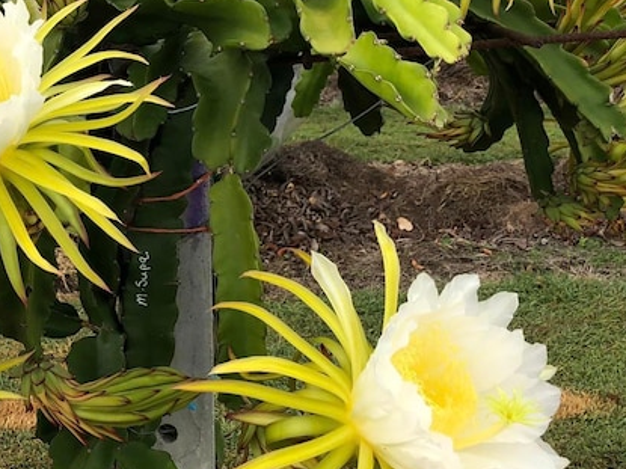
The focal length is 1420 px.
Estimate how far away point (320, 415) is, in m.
1.267
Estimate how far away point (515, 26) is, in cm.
148.3
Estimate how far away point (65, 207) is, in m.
1.163
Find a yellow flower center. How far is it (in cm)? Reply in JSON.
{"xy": [439, 377], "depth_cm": 126.2}
